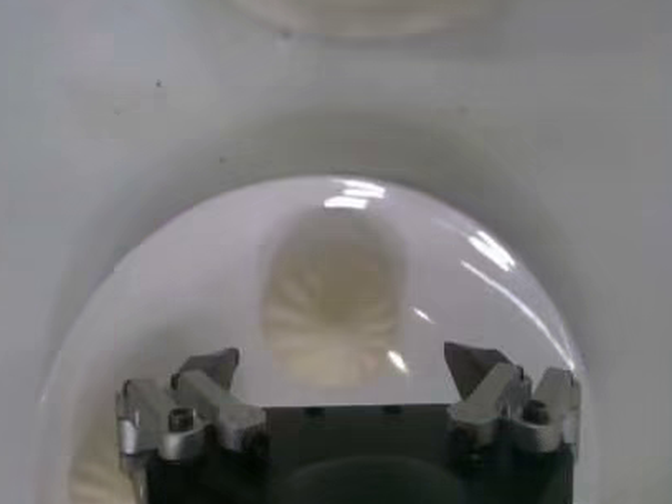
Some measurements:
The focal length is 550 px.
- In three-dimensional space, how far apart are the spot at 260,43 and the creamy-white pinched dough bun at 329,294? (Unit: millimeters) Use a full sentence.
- Going straight from the spot at 260,43 to the creamy-white pinched dough bun at 329,294 covers 166 mm.
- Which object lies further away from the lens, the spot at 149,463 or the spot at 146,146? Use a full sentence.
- Of the spot at 149,463 and the spot at 146,146, the one farther from the camera is the spot at 146,146.
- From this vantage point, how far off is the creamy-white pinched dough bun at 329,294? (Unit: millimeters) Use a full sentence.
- The depth at the creamy-white pinched dough bun at 329,294 is 295 mm.
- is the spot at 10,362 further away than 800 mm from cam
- no
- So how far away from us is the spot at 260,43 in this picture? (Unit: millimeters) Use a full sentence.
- The camera sees the spot at 260,43 at a depth of 338 mm.
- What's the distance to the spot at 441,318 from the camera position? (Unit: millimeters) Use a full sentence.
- The spot at 441,318 has a depth from the camera of 334 mm.
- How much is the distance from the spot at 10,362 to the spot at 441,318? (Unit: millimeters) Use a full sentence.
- The real-world distance between the spot at 10,362 and the spot at 441,318 is approximately 256 mm.
